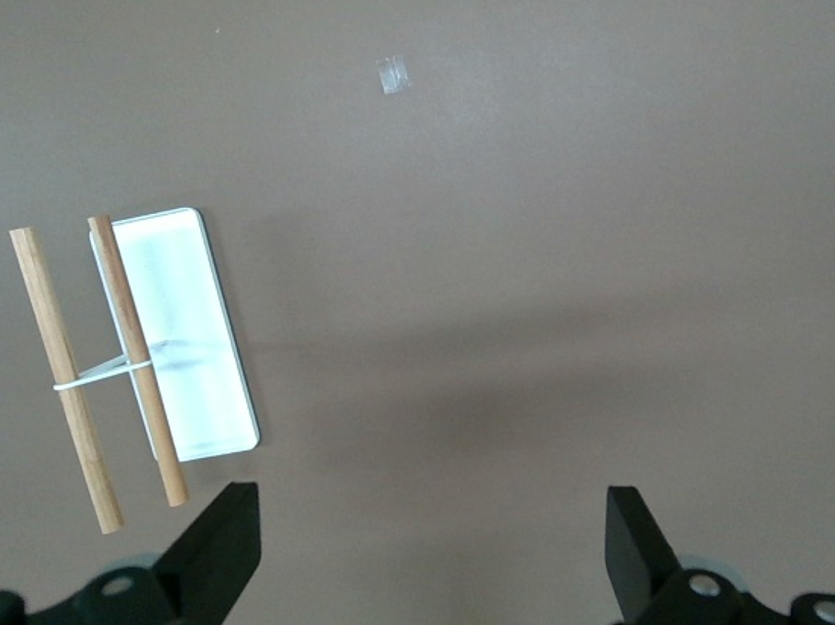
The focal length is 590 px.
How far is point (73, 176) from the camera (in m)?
0.554
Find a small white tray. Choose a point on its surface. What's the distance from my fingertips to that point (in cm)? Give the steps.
Where the fingertips would meet: pixel (435, 497), depth ≈ 16.4 cm
Small white tray: pixel (166, 252), depth ≈ 55.8 cm
Forward = object depth − fingertip depth = 55.8 − 16.4 = 39.4 cm
Right of the fingertips ≈ -28.1 cm
Down from the fingertips ≈ -8.4 cm
Total distance = √(forward² + right² + down²) = √(39.4² + (-28.1)² + (-8.4)²) = 49.1 cm
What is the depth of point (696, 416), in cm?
56.5
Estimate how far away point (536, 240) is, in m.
0.547
